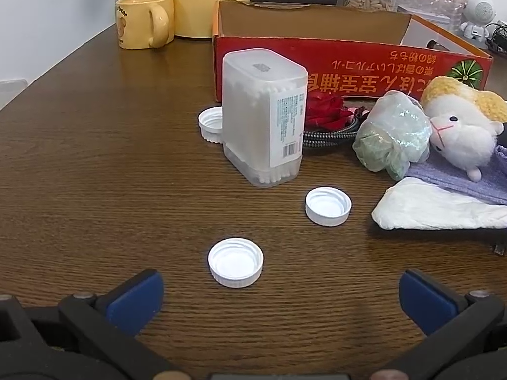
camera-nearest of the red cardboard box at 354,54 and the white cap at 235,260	the white cap
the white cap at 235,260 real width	3.0 centimetres
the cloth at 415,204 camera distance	22.6 centimetres
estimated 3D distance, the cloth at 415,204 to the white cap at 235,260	11.7 centimetres
